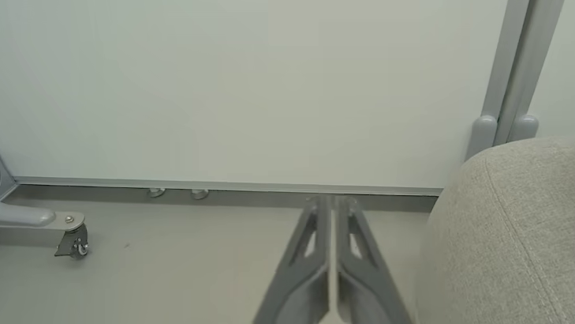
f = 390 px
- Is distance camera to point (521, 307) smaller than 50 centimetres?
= Yep.
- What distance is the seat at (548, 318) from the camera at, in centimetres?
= 22.8
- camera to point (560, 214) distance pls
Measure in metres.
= 0.283
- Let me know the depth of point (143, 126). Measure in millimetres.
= 789
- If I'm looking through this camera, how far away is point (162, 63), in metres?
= 0.713
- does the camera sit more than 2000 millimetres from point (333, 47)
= Nope.
